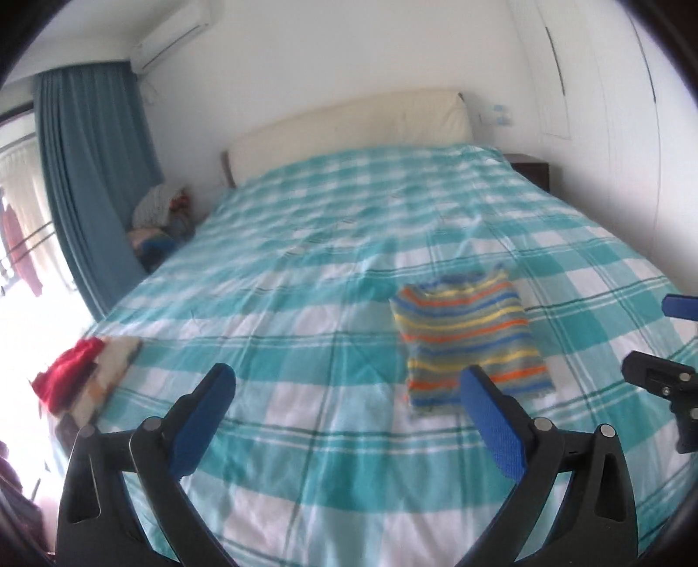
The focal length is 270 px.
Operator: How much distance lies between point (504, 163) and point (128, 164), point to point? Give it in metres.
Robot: 2.641 m
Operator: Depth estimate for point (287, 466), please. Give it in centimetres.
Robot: 25.7 cm
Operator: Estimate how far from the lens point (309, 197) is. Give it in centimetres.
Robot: 127.7 cm
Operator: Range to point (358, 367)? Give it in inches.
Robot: 14.3 in
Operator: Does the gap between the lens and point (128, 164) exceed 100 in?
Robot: No
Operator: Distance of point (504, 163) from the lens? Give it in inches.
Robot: 43.4 in
